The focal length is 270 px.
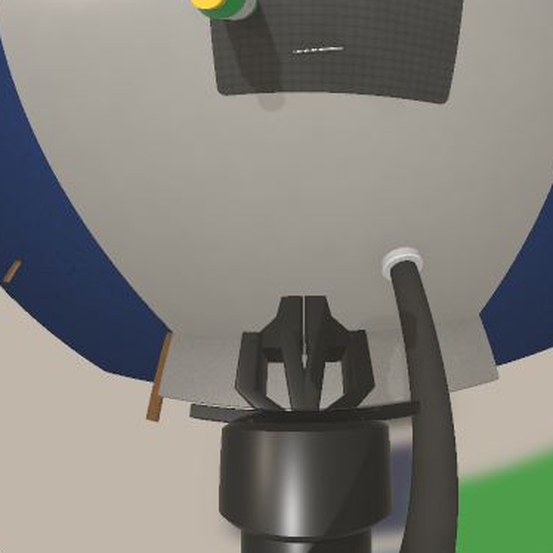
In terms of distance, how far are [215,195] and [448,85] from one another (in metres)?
0.400

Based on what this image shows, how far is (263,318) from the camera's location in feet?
2.444

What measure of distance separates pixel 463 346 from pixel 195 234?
0.793 m

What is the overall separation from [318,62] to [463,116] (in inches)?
8.81

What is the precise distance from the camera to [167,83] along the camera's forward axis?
0.285m

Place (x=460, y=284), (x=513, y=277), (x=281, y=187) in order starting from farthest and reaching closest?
(x=513, y=277) > (x=460, y=284) > (x=281, y=187)

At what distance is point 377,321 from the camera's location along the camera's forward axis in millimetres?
730

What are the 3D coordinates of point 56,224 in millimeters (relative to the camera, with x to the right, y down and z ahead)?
(-1532, -294, 1449)

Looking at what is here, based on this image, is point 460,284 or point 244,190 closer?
point 244,190

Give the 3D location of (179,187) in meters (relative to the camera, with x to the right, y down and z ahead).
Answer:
(-0.166, -0.146, 0.424)

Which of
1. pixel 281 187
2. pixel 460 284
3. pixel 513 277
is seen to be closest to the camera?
pixel 281 187

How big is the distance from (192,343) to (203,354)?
0.057 metres

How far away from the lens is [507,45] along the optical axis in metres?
0.170

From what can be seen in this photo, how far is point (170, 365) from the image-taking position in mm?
828

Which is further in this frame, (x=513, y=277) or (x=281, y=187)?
(x=513, y=277)

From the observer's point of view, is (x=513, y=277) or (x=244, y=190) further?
(x=513, y=277)

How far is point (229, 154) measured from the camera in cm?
37.2

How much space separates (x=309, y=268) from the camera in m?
0.563

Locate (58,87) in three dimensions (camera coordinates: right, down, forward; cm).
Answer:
(-37.3, -28.5, 26.9)

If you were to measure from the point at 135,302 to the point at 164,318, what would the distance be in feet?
5.064

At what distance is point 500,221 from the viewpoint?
414 mm

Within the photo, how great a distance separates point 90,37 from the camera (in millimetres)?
215

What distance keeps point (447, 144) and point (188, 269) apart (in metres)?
0.566
